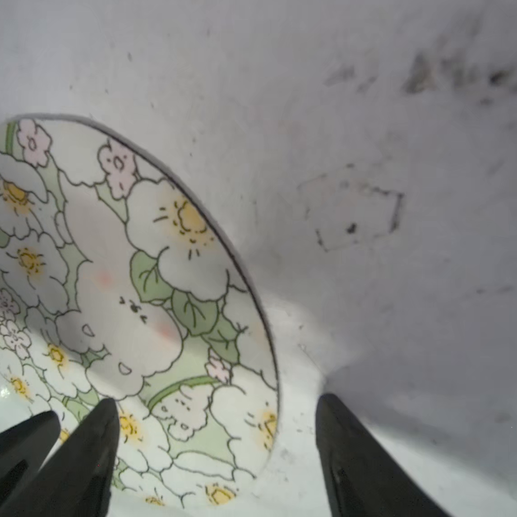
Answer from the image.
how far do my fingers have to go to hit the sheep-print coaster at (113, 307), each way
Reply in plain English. It needs 43 mm left, 8 mm up and 39 mm forward.
